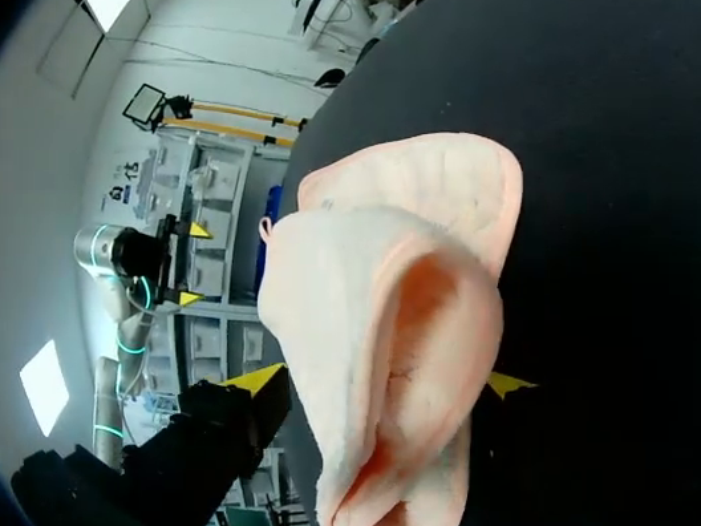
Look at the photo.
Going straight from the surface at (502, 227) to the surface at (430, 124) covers 0.09 metres.
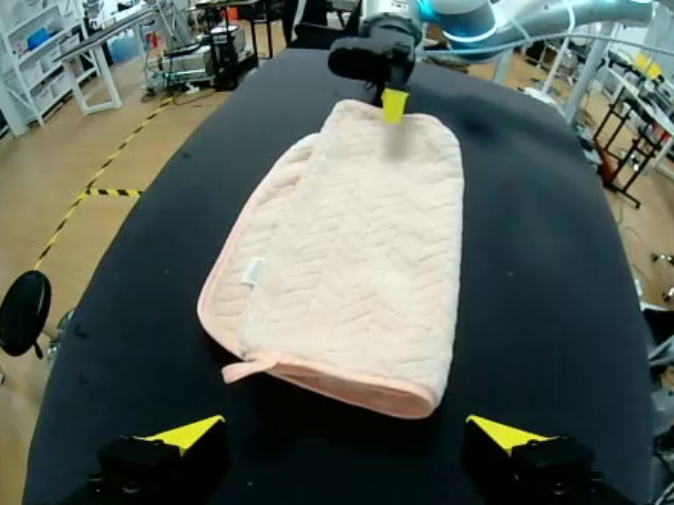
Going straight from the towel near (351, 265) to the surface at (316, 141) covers 0.18 metres.
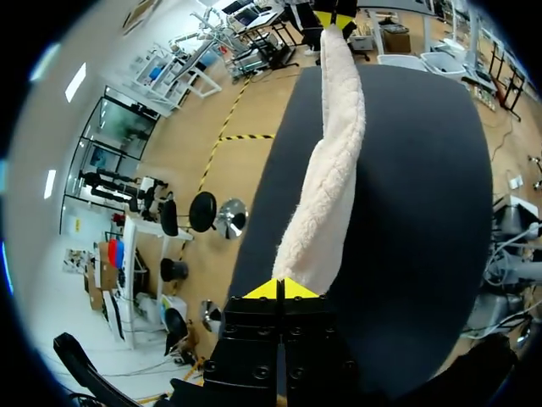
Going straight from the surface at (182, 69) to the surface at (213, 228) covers 2.41 metres.
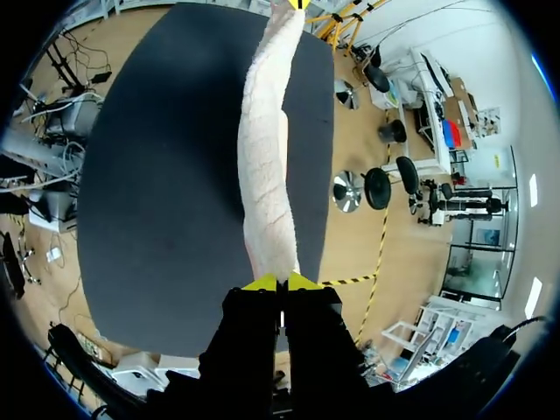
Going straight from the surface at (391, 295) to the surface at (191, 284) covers 2.30 metres.
